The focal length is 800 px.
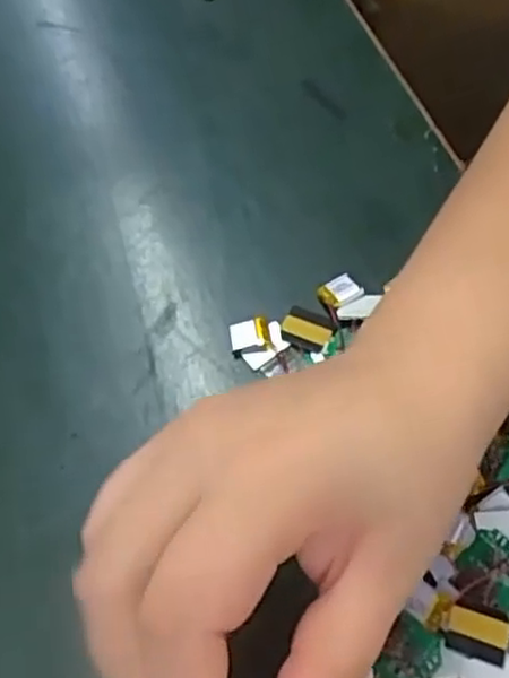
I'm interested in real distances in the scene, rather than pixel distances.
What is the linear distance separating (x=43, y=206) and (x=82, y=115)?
0.189 ft

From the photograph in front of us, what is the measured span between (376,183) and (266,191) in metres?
0.053

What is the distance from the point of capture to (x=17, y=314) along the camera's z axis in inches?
14.24

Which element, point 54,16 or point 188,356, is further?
point 54,16

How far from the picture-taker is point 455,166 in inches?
15.20

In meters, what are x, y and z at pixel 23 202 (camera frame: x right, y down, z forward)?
(-0.110, -0.065, 0.393)

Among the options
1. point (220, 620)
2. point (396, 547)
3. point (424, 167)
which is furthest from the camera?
point (424, 167)

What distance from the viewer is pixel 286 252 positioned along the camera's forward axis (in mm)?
364

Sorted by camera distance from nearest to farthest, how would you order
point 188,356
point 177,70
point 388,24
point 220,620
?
point 220,620 → point 188,356 → point 177,70 → point 388,24

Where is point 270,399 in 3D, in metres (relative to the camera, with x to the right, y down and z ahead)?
(0.004, 0.016, 0.209)

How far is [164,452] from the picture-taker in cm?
21.3

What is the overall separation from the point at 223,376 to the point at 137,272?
0.066m

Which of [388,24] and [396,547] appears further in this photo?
[388,24]

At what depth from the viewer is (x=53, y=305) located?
1.185 feet

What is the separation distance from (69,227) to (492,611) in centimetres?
24.8

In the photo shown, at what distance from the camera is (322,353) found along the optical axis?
13.33 inches

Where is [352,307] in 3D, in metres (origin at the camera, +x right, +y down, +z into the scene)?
(0.042, -0.013, 0.343)

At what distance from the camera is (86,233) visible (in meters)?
0.381

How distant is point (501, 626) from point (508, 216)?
142mm

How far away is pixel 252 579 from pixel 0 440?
18.1 cm

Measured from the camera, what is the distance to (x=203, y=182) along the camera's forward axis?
0.390m

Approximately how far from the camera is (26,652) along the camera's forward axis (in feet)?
0.955

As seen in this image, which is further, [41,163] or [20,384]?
[41,163]
